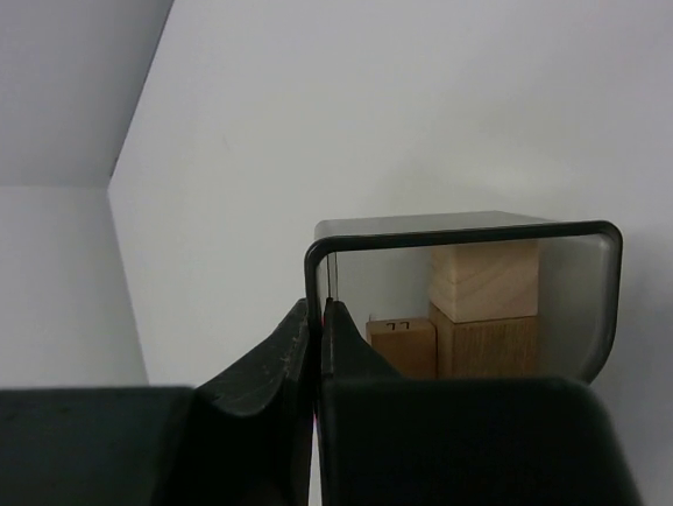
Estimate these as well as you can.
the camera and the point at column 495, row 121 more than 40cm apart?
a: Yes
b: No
b

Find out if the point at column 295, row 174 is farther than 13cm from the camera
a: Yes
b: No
a

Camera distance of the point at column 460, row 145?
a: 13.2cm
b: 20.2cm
b

